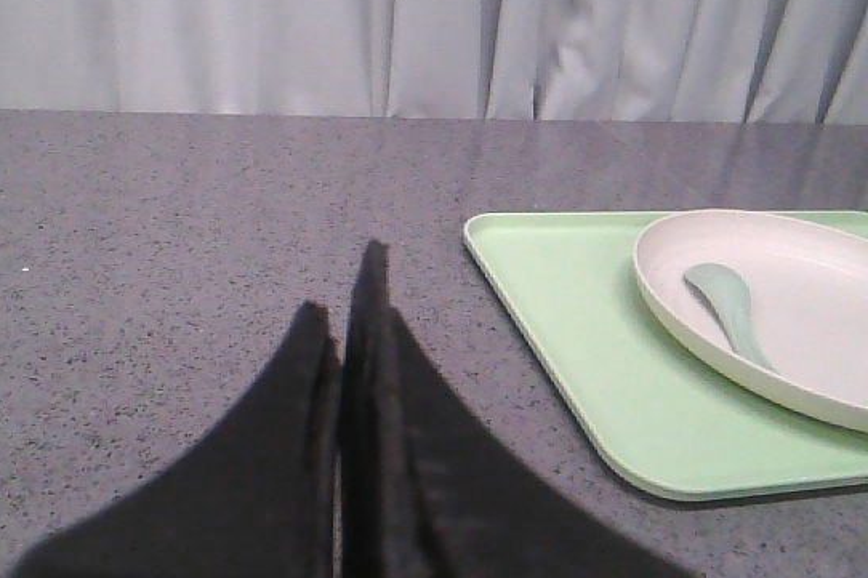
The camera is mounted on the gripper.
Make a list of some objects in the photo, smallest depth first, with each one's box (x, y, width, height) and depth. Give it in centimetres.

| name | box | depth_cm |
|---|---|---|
| green tray | [464, 213, 404, 288] | 40.4 |
| gray-green spoon | [684, 263, 91, 108] | 49.8 |
| white plate | [634, 210, 234, 222] | 54.6 |

